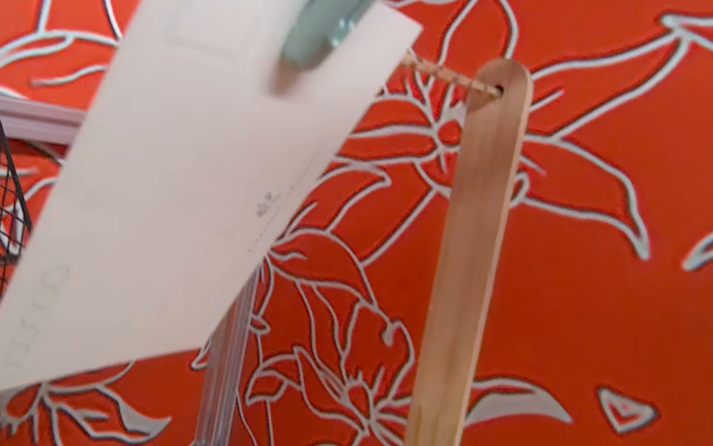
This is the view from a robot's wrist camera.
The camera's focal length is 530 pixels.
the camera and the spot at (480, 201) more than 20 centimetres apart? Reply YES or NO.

YES

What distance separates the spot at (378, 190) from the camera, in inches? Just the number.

24.3

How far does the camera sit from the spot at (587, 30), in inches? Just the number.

20.3

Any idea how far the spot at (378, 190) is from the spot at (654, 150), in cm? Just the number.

25.7

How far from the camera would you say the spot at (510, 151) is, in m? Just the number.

0.269

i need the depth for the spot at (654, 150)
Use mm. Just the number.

493

